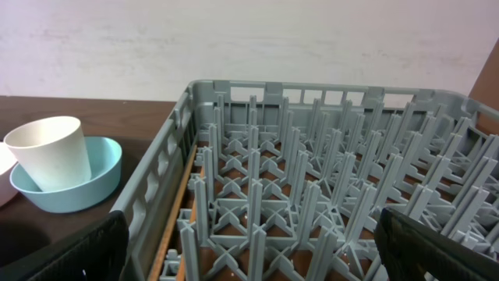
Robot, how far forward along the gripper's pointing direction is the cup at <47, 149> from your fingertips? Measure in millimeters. 169
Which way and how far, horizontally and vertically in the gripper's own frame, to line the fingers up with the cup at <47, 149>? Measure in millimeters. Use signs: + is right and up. -217, -52
